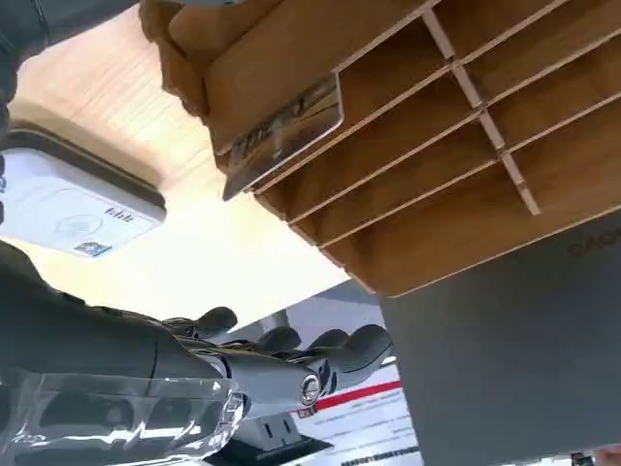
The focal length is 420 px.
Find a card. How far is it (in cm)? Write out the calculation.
Pixel: (282, 136)
Edges: (226, 176), (341, 94)
Size in the image = √((341 − 226)² + (176 − 94)²) = 141 px
Real size ≈ 5.7 cm
Distance from the camera = focal length × real size / size in the image = 420 × 5.7 / 141 = 17.0 cm
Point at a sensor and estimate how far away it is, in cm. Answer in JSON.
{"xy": [69, 204], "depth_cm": 28.2}
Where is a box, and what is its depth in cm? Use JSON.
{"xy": [457, 146], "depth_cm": 21.0}
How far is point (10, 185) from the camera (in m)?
0.252
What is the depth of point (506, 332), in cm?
32.4
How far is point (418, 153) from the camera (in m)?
0.220
